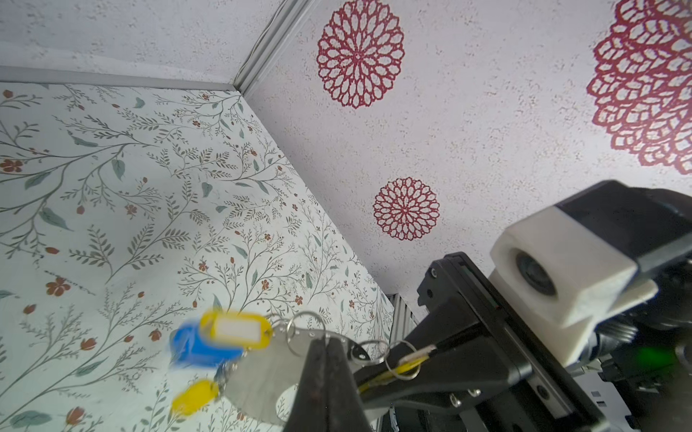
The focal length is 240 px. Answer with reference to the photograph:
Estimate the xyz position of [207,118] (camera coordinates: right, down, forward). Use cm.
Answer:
(-24.3, -18.4, 50.1)

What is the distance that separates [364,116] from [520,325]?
0.558 metres

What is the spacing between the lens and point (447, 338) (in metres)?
0.138

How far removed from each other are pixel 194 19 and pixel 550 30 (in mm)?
656

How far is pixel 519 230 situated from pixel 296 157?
26.34 inches

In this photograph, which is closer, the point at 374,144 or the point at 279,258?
the point at 279,258

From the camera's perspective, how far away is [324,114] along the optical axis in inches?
25.53

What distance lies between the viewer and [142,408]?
24.1cm

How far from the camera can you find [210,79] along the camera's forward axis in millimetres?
594

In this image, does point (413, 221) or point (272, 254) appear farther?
point (413, 221)

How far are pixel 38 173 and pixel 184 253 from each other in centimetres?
17.0

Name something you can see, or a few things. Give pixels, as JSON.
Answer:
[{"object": "blue plastic tag", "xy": [199, 350]}, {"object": "big flat grey-brown keyring", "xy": [258, 377]}, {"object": "white label window", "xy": [236, 328]}]

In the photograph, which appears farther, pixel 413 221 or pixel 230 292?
pixel 413 221

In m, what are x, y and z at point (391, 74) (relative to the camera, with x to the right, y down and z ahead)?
(0.154, -0.303, 0.561)

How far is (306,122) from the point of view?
67.5cm

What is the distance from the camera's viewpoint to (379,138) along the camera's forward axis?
2.037 feet

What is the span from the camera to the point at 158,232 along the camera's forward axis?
0.330 metres

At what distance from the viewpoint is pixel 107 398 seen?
22.8cm
